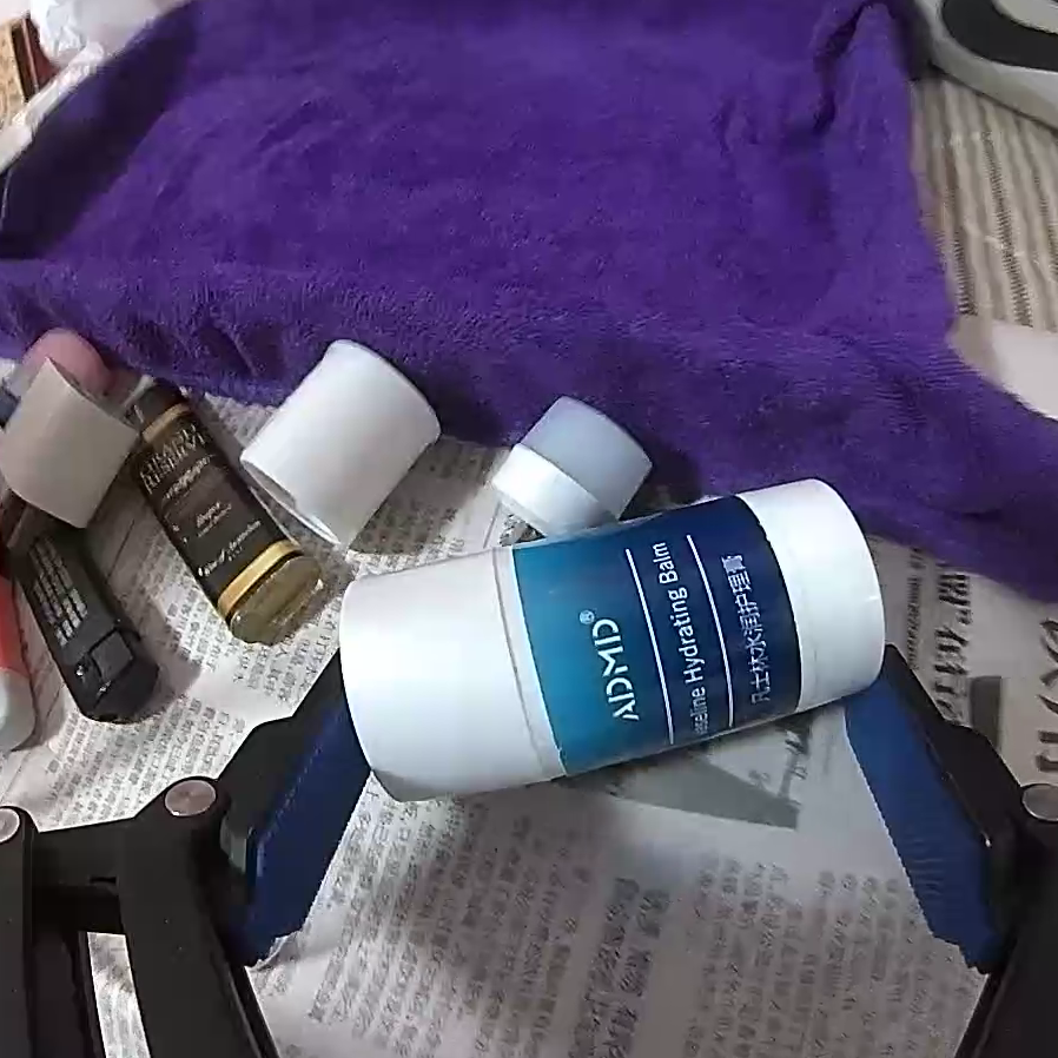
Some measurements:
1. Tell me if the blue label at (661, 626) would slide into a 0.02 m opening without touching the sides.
No
